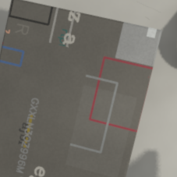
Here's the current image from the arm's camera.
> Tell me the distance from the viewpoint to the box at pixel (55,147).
0.143 metres
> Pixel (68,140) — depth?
0.142 metres
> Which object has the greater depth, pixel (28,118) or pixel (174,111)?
pixel (174,111)
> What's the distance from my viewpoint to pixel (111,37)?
0.138 metres
